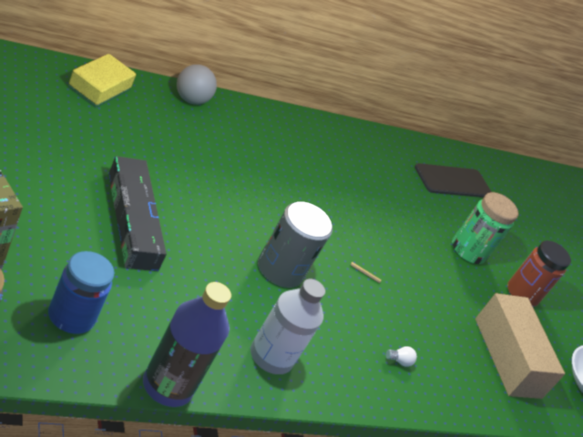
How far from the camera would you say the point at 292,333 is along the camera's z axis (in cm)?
129.5

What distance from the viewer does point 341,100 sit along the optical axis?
187.2 cm

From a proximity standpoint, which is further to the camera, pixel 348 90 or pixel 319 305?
pixel 348 90

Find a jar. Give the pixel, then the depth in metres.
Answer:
[485, 228], 1.659 metres

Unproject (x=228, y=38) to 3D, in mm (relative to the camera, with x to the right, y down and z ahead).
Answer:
(-108, -307, 1724)

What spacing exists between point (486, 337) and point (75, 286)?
679 millimetres

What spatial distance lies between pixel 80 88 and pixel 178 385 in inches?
23.32

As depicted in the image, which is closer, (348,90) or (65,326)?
(65,326)

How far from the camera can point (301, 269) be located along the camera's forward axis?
1452 millimetres

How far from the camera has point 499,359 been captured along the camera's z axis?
153.7cm

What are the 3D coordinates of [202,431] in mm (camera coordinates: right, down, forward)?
(-190, 456, 2162)

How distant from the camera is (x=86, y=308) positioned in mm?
1221

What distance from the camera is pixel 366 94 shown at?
187.3 cm

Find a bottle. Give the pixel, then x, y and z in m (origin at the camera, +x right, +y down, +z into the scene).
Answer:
[189,347], at (-0.118, 0.149, 1.168)

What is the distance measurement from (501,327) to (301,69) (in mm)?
587

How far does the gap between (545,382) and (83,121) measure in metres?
0.804

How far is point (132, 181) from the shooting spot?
145.1 cm

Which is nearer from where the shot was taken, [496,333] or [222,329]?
[222,329]

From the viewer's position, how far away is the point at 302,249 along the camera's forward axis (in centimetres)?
142.2
